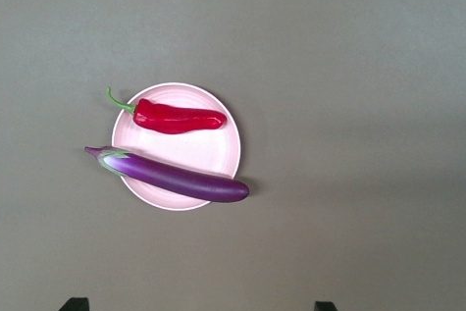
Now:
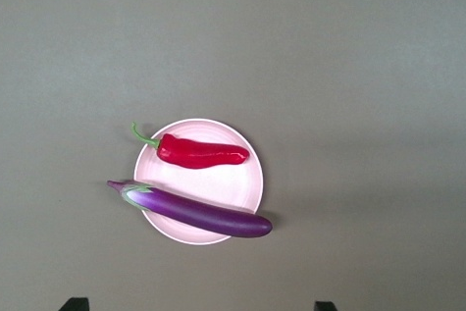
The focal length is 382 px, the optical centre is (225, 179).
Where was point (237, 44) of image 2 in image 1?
[213, 6]
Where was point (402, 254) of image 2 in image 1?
[381, 219]
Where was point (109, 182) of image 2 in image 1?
[87, 149]
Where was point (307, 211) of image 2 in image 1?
[286, 176]
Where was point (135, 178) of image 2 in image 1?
[113, 144]
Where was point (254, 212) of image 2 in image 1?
[232, 177]
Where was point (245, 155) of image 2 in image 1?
[222, 120]
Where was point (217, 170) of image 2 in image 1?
[194, 135]
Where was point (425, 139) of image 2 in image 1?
[404, 103]
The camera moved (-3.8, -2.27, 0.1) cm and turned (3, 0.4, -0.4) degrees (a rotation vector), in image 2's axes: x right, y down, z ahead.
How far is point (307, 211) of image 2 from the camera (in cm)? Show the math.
In image 1: (286, 176)
Lens distortion: small
Without the rotation = (286, 176) rotated by (-3, -0.4, 0.4) degrees = (283, 196)
Parallax in x = 283 - 307 = -24 px
Pixels from centre = 283 - 225 = 58 px
Depth = (focal length × move right - pixels from centre × move ahead) / parallax = (382 × (-3.8) - 58 × 0.1) / (-24) = (-1451.6 - 5.8) / (-24) = -1457.4 / (-24) = 60.7 cm
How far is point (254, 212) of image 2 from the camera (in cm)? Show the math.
In image 1: (232, 177)
Lens distortion: small
Without the rotation = (232, 177) rotated by (-3, -0.4, 0.4) degrees = (229, 197)
Parallax in x = 229 - 254 = -25 px
Pixels from centre = 229 - 225 = 4 px
Depth = (focal length × move right - pixels from centre × move ahead) / parallax = (382 × (-3.8) - 4 × 0.1) / (-25) = (-1451.6 - 0.4) / (-25) = -1452 / (-25) = 58.1 cm
